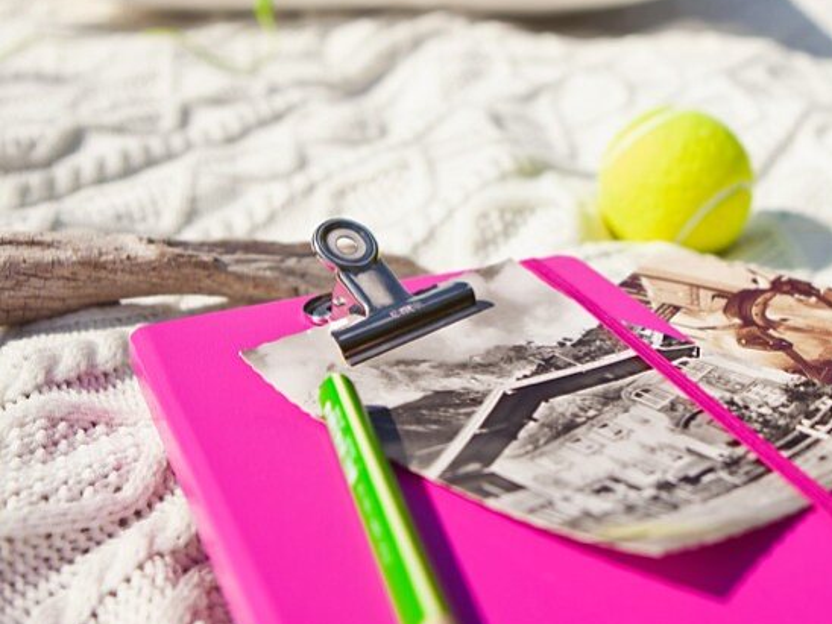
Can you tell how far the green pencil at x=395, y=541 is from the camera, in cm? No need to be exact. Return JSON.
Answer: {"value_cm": 42}
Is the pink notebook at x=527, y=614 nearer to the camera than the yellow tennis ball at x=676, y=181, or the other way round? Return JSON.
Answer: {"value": "pink notebook"}
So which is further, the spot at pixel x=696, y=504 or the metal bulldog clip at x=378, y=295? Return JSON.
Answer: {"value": "metal bulldog clip at x=378, y=295"}
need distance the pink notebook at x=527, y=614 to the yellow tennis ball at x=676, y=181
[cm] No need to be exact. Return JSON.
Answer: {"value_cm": 32}
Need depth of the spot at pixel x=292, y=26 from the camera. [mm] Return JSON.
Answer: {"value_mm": 1048}
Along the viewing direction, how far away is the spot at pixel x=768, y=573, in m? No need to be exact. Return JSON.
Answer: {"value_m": 0.43}
